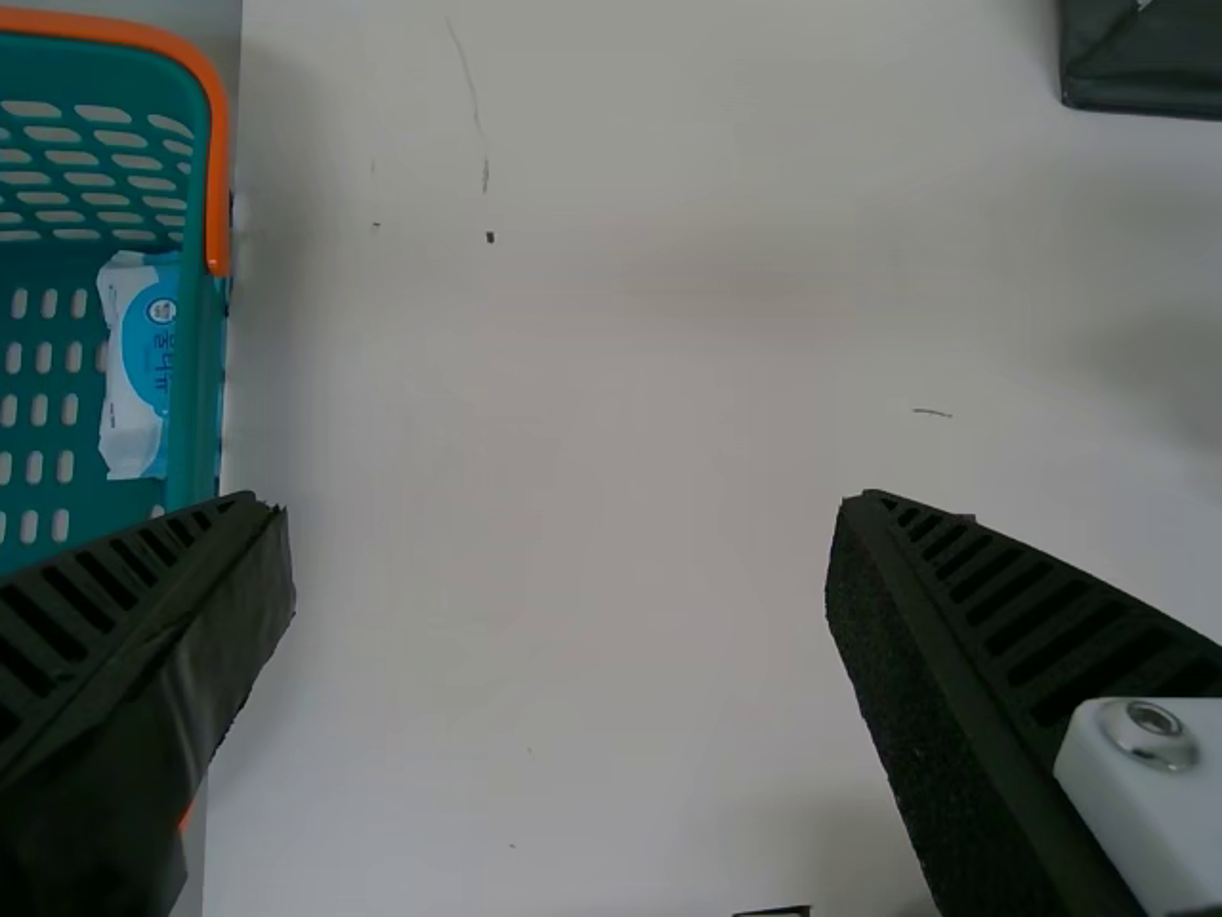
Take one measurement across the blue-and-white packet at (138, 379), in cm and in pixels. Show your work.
Real size ≈ 14.2 cm
Endpoints: (138, 253), (138, 476)
Apparent size = 476 - 253 = 223 px
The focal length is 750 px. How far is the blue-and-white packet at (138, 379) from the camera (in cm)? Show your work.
Distance = focal length * real size / apparent size = 750 * 14.2 / 223 = 47.8 cm
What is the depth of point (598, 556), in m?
0.37
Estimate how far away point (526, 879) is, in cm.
33.5
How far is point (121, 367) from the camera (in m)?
0.44
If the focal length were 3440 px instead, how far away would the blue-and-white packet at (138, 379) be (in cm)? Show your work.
Distance = focal length * real size / apparent size = 3440 * 14.2 / 223 = 219.0 cm
